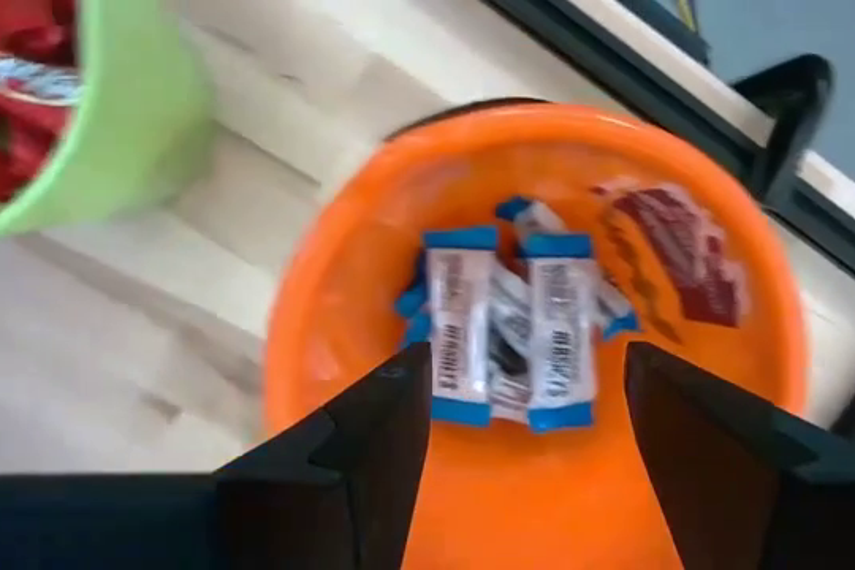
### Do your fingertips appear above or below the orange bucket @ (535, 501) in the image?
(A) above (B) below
A

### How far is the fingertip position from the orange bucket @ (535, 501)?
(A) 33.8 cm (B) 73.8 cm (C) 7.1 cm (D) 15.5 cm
D

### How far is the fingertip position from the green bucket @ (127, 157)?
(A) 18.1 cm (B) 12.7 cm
A

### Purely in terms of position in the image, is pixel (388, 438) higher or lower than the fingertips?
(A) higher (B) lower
B

